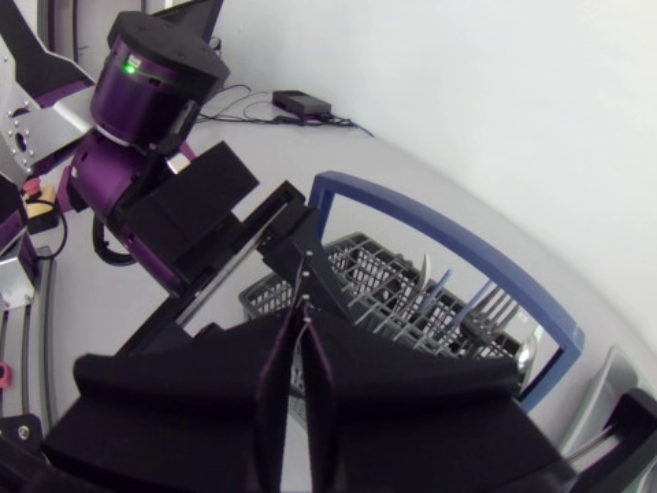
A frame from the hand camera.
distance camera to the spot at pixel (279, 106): 109 cm.
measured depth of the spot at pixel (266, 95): 127 cm.
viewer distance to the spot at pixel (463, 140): 72 cm.
